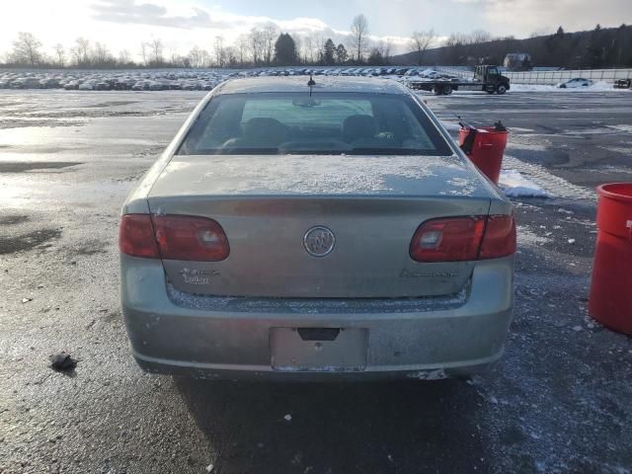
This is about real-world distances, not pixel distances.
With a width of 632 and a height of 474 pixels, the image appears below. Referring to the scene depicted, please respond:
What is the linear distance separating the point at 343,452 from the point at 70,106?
2747 cm

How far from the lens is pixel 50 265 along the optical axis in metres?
4.55

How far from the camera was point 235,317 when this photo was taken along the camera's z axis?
2008 millimetres

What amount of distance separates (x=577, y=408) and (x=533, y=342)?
0.70 m

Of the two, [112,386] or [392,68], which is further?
[392,68]

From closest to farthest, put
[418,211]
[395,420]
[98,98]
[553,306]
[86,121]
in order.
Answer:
[418,211] → [395,420] → [553,306] → [86,121] → [98,98]

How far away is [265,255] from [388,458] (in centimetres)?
110

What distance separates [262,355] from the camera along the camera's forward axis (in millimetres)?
2062

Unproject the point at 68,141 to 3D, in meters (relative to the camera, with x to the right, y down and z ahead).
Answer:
(-6.49, -2.50, 12.77)

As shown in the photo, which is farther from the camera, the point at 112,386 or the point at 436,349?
the point at 112,386

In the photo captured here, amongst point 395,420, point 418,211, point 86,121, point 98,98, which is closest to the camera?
point 418,211

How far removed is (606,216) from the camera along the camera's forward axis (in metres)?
3.18

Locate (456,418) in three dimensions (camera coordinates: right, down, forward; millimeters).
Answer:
(722, 930, 2498)

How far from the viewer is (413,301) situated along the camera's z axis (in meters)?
2.08

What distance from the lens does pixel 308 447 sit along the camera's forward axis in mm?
2293

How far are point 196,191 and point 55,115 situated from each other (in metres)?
21.4

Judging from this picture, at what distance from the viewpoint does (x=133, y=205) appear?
2111 millimetres

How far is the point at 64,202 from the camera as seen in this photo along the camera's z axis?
670 centimetres

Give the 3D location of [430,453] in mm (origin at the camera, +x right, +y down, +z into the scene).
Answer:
(528, 1004, 2254)

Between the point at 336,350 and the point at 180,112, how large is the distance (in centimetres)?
2096

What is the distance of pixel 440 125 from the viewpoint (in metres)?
3.14

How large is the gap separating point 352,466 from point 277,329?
74cm
